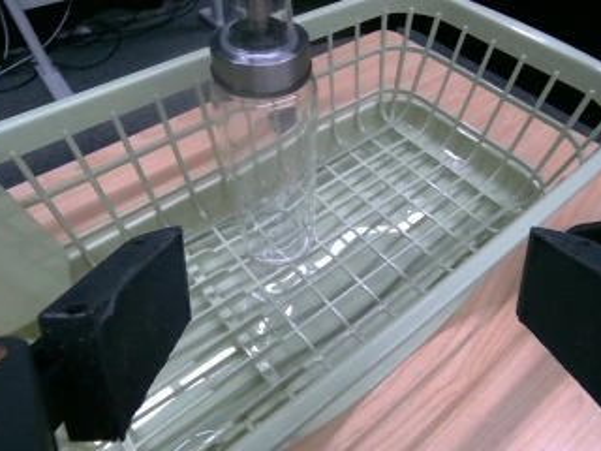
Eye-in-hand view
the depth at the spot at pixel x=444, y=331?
From the viewpoint of this photo, the spot at pixel x=444, y=331 is 31.7 centimetres away.

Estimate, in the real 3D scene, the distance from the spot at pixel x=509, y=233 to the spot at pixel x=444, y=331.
The actual distance between the spot at pixel x=509, y=233 and the spot at pixel x=444, y=331 is close to 15.4 centimetres.

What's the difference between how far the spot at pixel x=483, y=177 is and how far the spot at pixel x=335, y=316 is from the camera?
The distance from the camera to the spot at pixel x=483, y=177 exceeds that to the spot at pixel x=335, y=316 by 6.5 centimetres.

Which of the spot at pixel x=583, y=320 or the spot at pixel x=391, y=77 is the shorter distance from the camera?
For the spot at pixel x=583, y=320 versus the spot at pixel x=391, y=77, closer to the camera is the spot at pixel x=583, y=320.

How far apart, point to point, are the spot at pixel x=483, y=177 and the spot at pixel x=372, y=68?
The spot at pixel x=372, y=68 lies at a distance from the spot at pixel x=483, y=177 of about 23.4 centimetres.

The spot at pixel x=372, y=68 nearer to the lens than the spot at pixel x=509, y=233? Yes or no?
no

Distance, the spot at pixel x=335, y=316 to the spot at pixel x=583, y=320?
The spot at pixel x=583, y=320 lies at a distance from the spot at pixel x=335, y=316 of about 23.7 centimetres.

